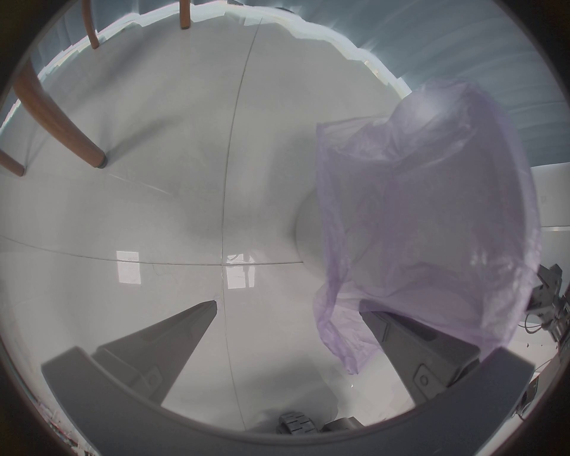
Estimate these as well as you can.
<question>Given 500mm, is pixel (284, 232) nearer the camera than that? Yes or no?</question>
<answer>Yes</answer>
<question>In this picture, how far from the camera is pixel (279, 261), in millimeters?</question>
<answer>242</answer>
<question>Quick one: depth of pixel (193, 142), in millimeters?</question>
<answer>190</answer>
<question>Estimate the distance from the camera to pixel (305, 327). Report lengths in millimeters.</question>
<answer>258</answer>
<question>Is pixel (300, 124) set back farther from the camera than pixel (152, 197)? Yes or no?</question>
<answer>Yes</answer>
<question>What's the depth of pixel (152, 203) in this frame, in millimeters?</question>
<answer>172</answer>
